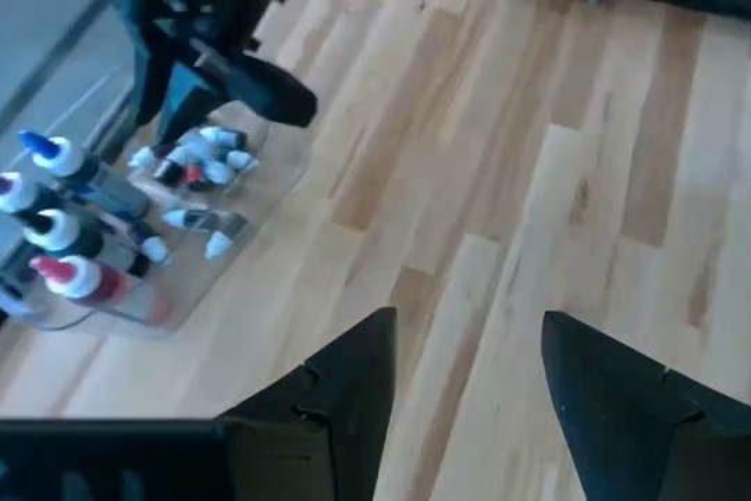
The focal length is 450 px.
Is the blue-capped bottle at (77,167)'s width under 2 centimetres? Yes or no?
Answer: no
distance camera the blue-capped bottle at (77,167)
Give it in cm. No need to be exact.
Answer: 35 centimetres
